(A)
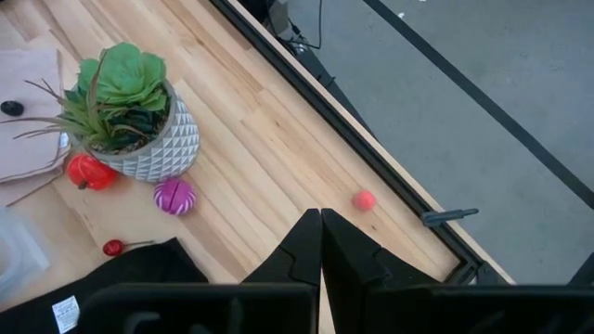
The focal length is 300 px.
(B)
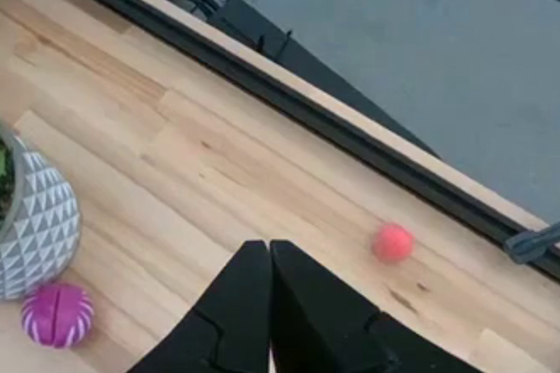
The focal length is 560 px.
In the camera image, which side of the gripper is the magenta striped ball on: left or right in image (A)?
Left.
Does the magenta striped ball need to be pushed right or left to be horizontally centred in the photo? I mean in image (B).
Right.
